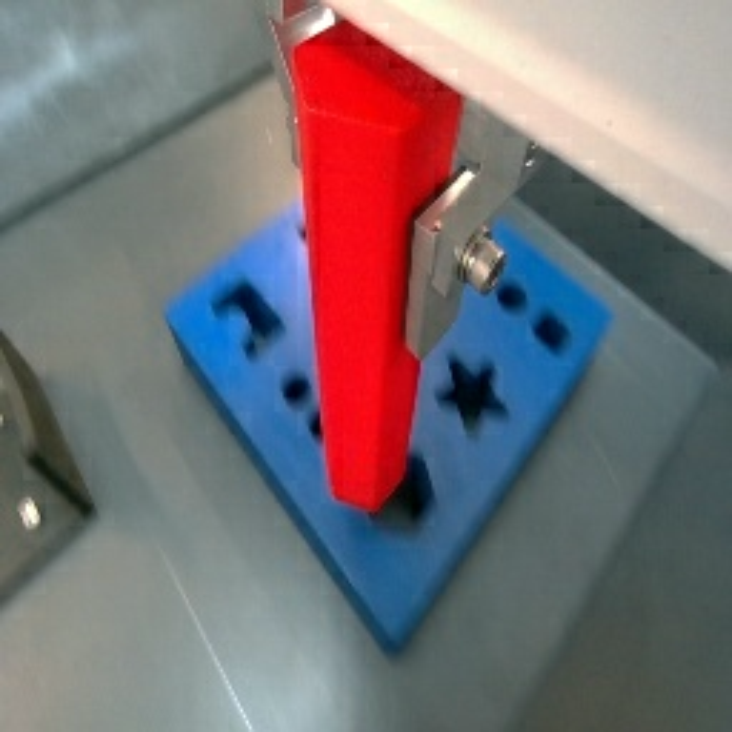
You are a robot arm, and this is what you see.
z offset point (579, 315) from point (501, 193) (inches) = 8.1
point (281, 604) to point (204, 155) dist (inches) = 14.0
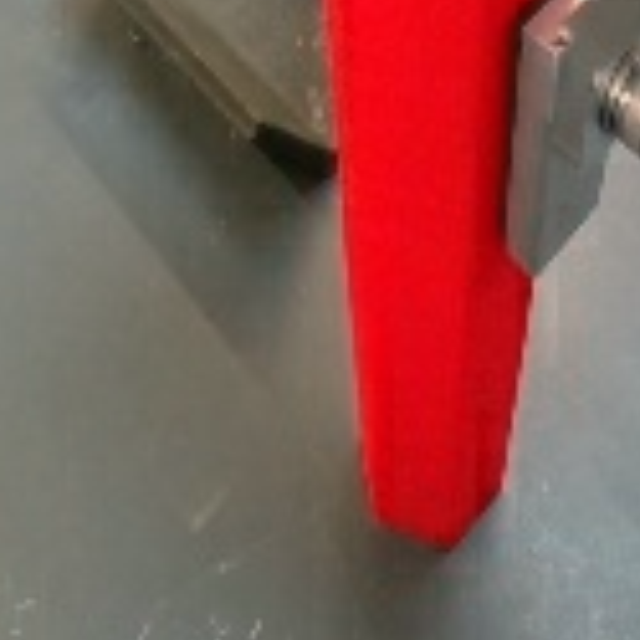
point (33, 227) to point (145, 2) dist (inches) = 2.6
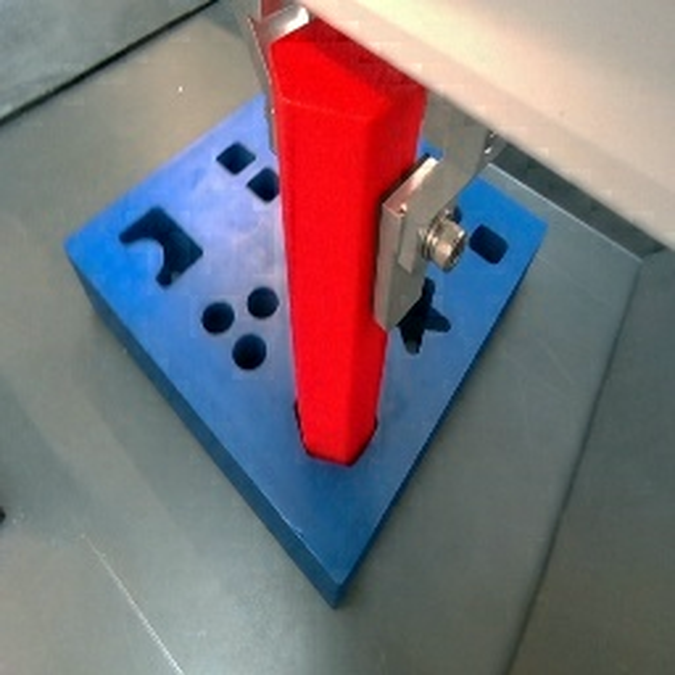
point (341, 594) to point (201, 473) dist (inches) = 3.9
